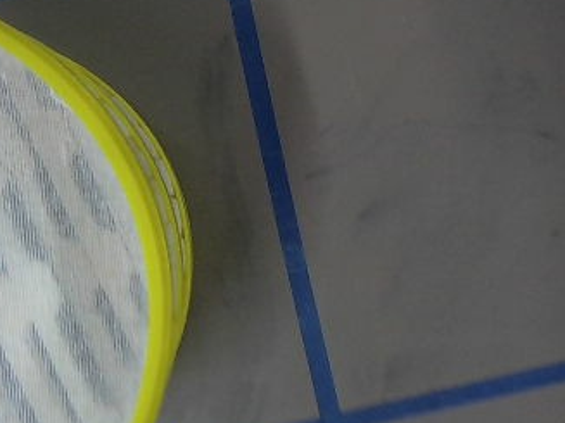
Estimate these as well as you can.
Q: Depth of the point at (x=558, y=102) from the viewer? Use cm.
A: 37.9 cm.
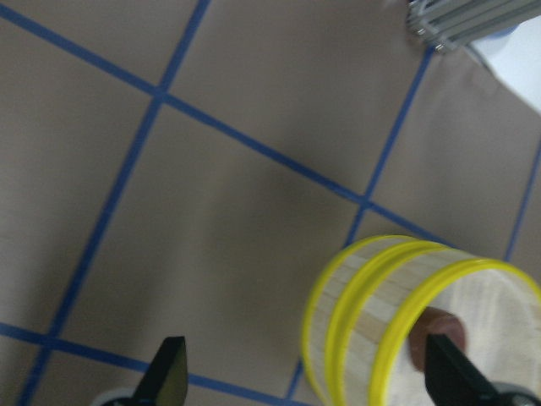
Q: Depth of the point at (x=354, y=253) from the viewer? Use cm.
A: 40.6 cm.
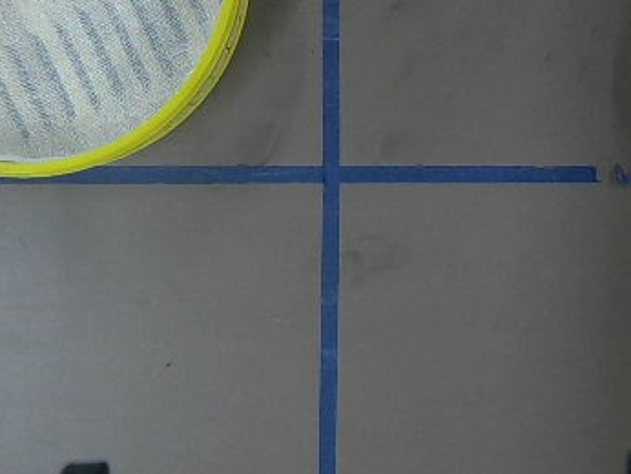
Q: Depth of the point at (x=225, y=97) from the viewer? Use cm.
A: 46.9 cm.
